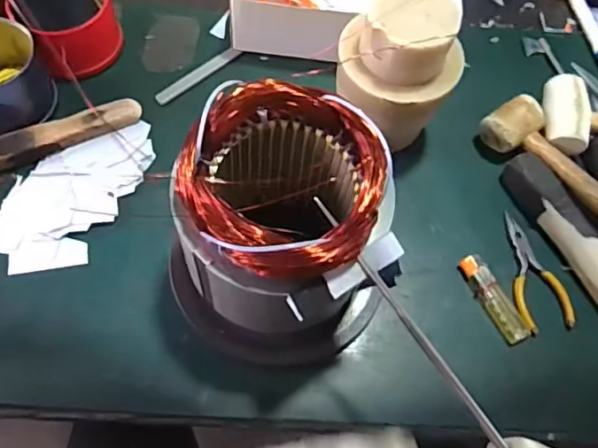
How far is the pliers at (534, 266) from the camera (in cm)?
51.1
